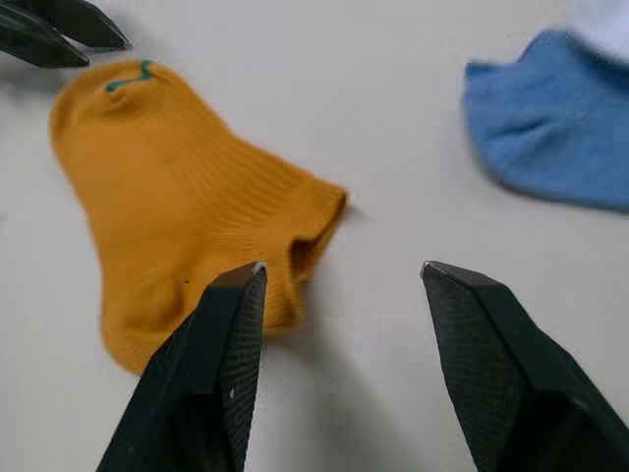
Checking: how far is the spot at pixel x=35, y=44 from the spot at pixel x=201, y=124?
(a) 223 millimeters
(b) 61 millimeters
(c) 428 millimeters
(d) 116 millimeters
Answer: d
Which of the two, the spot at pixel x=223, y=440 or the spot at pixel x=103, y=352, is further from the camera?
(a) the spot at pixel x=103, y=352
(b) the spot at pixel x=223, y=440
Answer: a
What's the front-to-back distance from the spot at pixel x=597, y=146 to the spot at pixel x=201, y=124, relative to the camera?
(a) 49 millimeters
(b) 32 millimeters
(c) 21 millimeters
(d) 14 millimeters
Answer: a
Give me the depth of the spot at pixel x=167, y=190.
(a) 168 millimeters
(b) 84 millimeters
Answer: a
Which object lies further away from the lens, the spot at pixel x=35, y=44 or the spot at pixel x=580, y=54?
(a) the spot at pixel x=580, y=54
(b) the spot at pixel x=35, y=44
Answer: b
